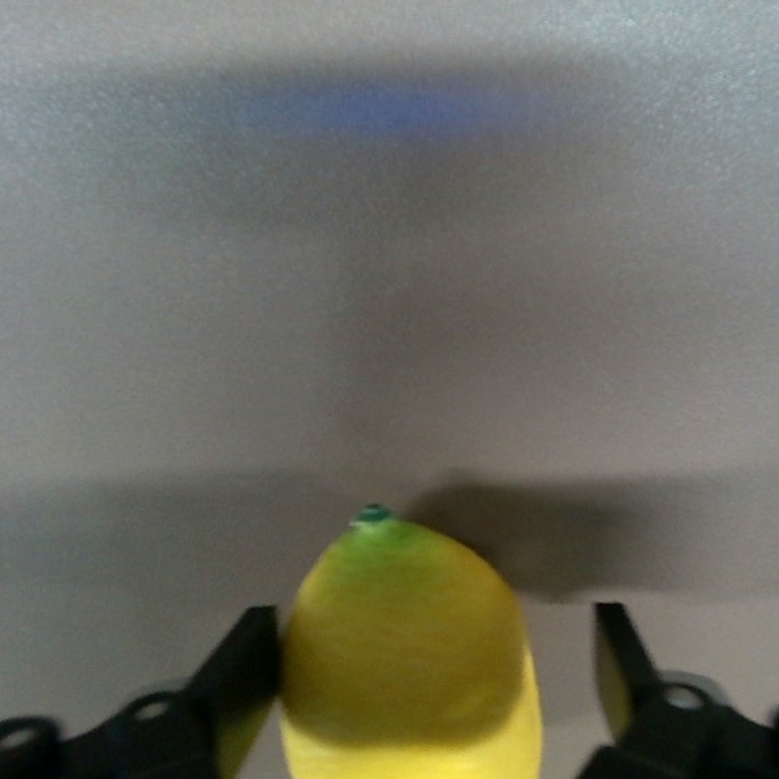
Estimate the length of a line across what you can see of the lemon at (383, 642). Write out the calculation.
Physical size ≈ 5.8 cm
Edges: (283, 642), (528, 642)
Size in the image = 528 − 283 = 245 px
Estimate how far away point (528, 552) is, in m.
0.17
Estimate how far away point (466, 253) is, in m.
0.14
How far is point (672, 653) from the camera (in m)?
0.18
